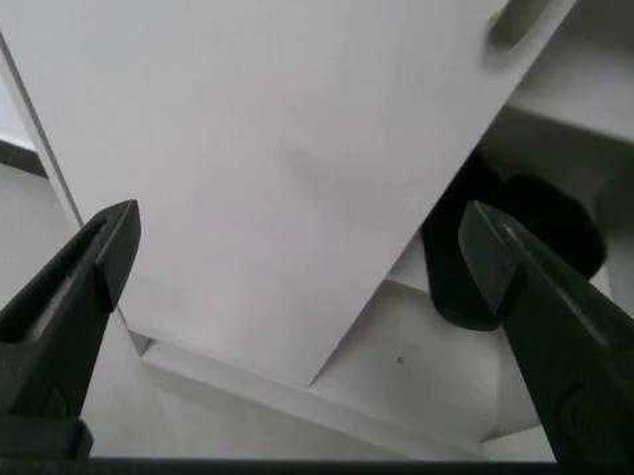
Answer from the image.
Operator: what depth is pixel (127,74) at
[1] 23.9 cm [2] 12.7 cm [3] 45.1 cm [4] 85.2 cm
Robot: 1
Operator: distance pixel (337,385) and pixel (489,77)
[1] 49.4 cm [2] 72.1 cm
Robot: 1
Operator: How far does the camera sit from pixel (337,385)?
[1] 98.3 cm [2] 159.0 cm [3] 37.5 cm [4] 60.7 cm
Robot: 4
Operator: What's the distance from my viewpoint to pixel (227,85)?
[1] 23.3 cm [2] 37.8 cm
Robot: 1
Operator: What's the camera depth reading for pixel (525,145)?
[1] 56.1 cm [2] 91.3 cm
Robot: 1
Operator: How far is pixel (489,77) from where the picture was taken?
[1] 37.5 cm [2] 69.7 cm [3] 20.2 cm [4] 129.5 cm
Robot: 3
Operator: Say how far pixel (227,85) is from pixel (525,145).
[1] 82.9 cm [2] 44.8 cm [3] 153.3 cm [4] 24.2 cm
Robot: 2
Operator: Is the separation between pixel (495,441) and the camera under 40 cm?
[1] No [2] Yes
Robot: 1
